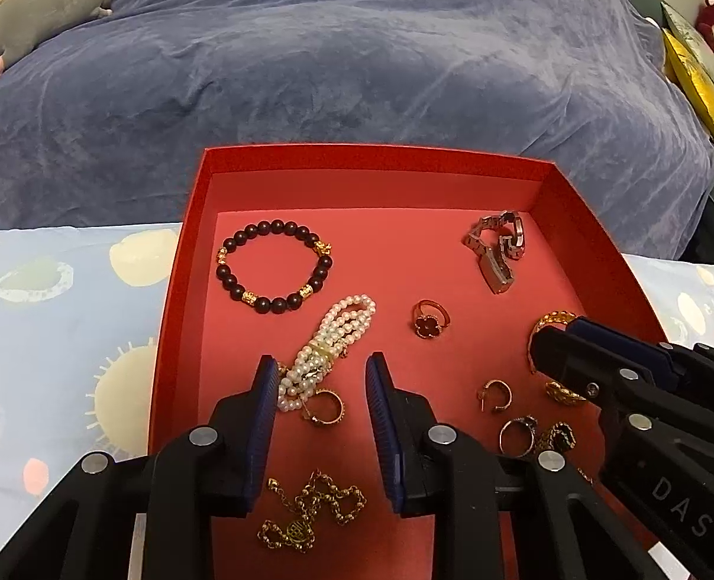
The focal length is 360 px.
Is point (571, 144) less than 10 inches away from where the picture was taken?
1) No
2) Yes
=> 1
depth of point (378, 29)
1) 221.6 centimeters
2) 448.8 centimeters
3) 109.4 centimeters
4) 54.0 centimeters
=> 4
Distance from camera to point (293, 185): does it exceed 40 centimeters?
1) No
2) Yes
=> 1
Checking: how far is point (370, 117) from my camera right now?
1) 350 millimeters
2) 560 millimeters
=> 2
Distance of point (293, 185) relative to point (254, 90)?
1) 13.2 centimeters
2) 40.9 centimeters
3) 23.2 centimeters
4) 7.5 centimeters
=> 2
